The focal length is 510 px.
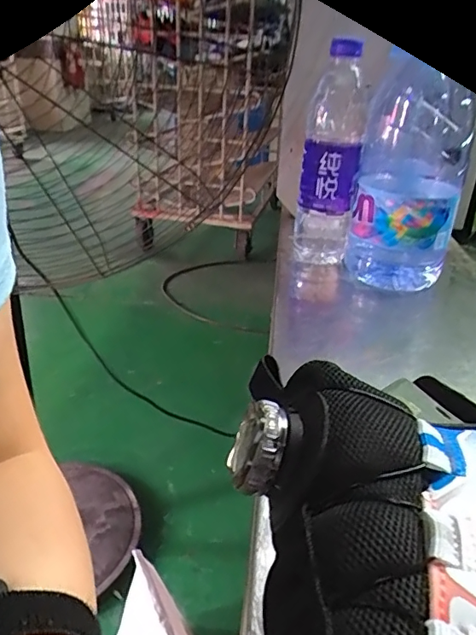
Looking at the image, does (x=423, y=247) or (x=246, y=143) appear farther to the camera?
(x=246, y=143)

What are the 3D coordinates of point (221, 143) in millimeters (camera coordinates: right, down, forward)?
(-69, -717, 2099)

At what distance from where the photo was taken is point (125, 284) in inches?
83.09

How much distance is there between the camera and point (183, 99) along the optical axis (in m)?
2.221

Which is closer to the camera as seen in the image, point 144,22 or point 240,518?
point 240,518

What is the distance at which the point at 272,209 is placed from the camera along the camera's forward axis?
2532 millimetres

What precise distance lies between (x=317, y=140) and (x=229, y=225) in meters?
1.737

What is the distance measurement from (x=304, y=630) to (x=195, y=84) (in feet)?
7.552

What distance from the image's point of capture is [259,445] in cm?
14.5

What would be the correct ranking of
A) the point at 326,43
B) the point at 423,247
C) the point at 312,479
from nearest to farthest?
the point at 312,479
the point at 423,247
the point at 326,43

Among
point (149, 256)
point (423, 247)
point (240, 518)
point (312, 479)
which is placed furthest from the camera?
point (149, 256)

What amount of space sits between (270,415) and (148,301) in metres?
1.853

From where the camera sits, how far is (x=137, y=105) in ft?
7.744

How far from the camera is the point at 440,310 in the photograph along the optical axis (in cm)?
51.6

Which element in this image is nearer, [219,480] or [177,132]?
[219,480]

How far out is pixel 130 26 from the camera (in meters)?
2.141

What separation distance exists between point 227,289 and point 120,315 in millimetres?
431

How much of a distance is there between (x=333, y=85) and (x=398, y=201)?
0.408 ft

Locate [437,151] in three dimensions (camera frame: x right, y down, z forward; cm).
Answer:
(20.2, -16.8, 51.4)

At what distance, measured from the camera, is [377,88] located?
52.8 cm

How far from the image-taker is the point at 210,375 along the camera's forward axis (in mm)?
1563

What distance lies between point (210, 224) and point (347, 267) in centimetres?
172.8

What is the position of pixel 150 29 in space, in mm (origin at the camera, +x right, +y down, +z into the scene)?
(-356, -1172, 2068)
